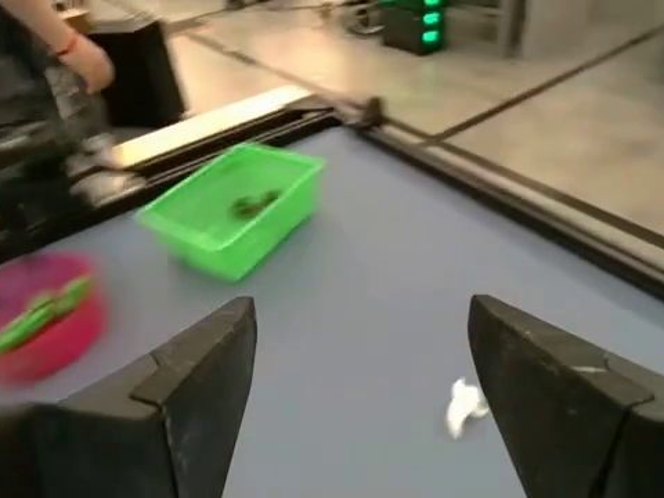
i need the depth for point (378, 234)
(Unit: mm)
Somewhere near 450 mm.

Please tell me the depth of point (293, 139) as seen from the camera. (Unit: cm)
Its depth is about 60.9 cm.

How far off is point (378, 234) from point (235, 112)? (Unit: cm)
Looks like 35.6 cm.

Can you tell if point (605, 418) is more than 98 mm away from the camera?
no

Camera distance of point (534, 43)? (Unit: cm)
The depth is 288.9 cm.

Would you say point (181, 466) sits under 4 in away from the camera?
yes

